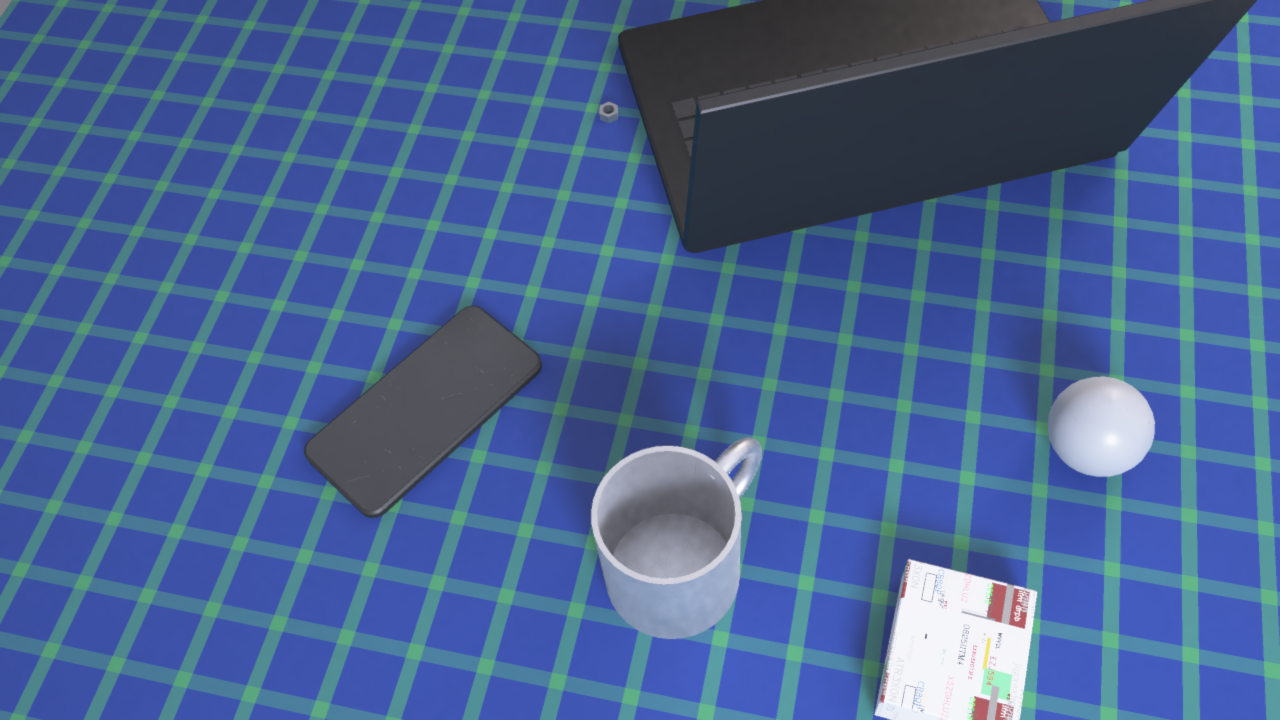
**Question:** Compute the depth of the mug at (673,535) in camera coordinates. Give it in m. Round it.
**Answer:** 0.68

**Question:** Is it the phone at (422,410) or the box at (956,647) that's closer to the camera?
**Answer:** box

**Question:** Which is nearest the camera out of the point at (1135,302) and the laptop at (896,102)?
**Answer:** laptop at (896,102)

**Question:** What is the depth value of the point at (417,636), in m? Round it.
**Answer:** 0.67

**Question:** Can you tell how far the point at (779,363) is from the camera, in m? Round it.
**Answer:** 0.74

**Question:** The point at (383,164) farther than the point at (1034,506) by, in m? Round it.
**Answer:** 0.17

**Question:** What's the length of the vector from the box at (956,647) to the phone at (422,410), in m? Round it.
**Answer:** 0.34

